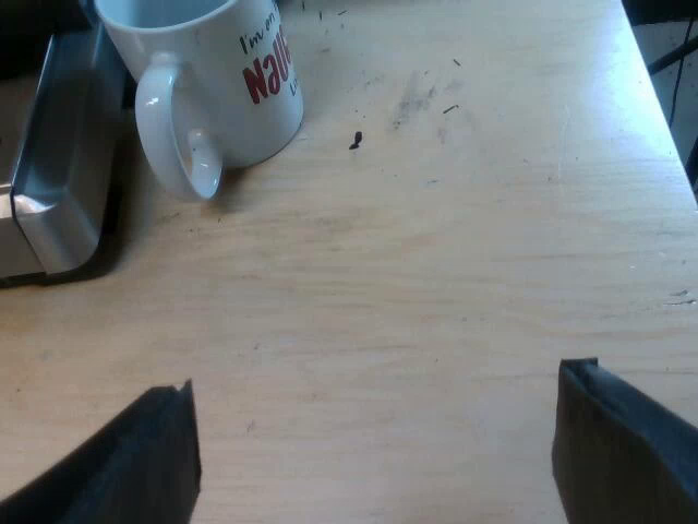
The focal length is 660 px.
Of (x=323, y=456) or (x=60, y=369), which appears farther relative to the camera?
(x=60, y=369)

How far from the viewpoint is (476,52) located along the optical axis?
1.275ft

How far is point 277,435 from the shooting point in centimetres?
28.5

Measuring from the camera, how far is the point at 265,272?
1.085ft

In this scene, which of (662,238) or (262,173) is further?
(262,173)

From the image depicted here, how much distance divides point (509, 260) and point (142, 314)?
0.180 meters

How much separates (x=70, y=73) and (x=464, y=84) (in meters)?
0.210

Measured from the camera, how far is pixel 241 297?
1.066 ft

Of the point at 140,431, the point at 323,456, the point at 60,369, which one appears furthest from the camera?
the point at 60,369

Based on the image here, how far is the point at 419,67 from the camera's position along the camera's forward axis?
0.389 m

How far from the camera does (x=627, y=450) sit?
0.086 meters

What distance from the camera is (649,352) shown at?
11.10 inches

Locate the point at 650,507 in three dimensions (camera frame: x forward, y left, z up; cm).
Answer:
(8.1, -3.5, -2.8)

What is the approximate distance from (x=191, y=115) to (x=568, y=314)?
19.3cm

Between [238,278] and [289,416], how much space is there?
79 millimetres

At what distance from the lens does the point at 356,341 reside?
30.4cm

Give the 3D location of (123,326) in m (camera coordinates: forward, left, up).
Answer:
(0.326, 0.114, -0.026)

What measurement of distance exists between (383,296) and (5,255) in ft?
0.595

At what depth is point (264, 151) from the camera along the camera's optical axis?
35.6cm

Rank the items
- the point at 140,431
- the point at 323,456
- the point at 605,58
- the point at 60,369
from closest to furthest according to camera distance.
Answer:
1. the point at 140,431
2. the point at 323,456
3. the point at 60,369
4. the point at 605,58

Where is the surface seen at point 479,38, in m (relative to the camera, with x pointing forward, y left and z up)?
(0.394, -0.071, 0.138)

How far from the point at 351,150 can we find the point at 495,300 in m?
0.120

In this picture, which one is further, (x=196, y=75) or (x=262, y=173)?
(x=262, y=173)
